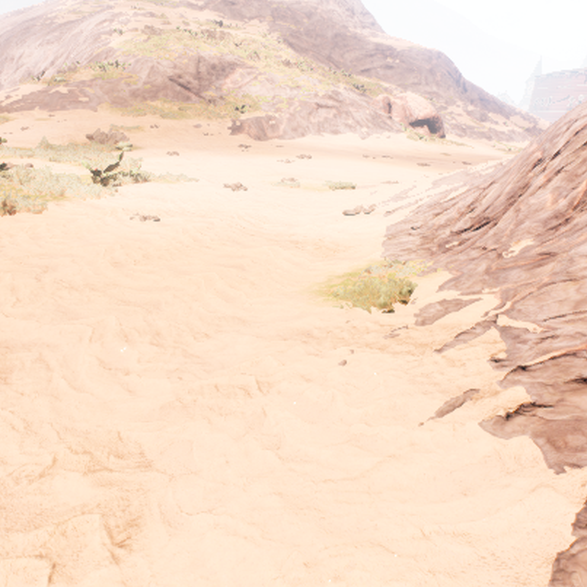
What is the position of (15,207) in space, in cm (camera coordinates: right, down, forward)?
(-396, -122, 607)

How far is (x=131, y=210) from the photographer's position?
23.2ft

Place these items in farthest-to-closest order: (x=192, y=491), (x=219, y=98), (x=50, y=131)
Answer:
1. (x=219, y=98)
2. (x=50, y=131)
3. (x=192, y=491)

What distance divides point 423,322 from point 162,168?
10268 millimetres

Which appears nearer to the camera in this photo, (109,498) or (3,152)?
(109,498)

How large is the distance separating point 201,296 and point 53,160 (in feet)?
30.5

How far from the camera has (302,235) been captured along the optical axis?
6.62m

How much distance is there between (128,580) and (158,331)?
2035mm

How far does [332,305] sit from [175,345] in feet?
4.29

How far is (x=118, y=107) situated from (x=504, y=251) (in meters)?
21.5

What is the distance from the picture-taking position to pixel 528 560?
1.60 m

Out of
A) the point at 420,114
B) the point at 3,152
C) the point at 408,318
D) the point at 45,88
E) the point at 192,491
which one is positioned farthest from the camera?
the point at 420,114

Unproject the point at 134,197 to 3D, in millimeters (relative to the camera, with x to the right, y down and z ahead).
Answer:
(-2864, -1739, 7949)

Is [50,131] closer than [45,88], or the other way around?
[50,131]

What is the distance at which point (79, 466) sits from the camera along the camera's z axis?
2.11m

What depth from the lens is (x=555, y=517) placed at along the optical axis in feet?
5.52

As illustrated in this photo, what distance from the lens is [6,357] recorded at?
289 cm

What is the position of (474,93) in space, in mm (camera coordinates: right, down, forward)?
(22676, -25683, 60768)

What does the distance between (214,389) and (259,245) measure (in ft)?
11.7

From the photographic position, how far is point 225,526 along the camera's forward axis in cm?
179

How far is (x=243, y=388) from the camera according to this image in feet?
8.98

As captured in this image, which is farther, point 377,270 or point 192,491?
point 377,270

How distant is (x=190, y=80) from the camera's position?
78.8 feet
